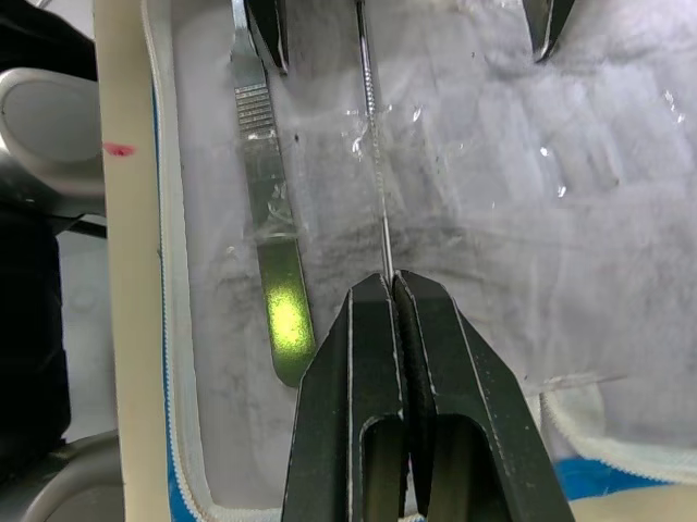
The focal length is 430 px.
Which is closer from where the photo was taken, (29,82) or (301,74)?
(301,74)

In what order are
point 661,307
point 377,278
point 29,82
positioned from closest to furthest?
point 377,278
point 661,307
point 29,82

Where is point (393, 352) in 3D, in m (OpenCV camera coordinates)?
(0.007, 0.015, 0.066)

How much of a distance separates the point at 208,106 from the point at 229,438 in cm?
9.6

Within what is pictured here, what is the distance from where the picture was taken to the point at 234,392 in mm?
106

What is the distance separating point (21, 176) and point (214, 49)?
0.682 ft

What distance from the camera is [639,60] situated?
0.132 metres

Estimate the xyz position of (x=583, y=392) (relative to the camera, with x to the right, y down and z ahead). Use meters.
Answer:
(0.060, 0.035, 0.109)

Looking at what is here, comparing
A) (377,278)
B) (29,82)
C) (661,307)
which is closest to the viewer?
(377,278)

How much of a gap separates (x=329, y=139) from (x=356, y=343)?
0.074 meters

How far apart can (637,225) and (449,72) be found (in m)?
0.071

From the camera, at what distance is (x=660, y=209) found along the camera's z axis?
12.1cm

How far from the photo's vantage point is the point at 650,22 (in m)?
0.134

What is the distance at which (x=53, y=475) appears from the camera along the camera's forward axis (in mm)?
236

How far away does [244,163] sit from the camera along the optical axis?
0.411ft

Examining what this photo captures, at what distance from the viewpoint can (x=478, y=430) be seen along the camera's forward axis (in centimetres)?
5.7

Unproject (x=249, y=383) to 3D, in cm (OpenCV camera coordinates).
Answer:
(-2.5, 3.2, 10.6)

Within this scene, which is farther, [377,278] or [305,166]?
[305,166]

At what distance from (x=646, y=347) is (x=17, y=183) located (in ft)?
1.093

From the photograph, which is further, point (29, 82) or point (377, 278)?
point (29, 82)

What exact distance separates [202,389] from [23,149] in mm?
246

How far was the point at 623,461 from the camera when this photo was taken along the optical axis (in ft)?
0.347

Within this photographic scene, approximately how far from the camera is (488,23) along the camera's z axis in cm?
13.5
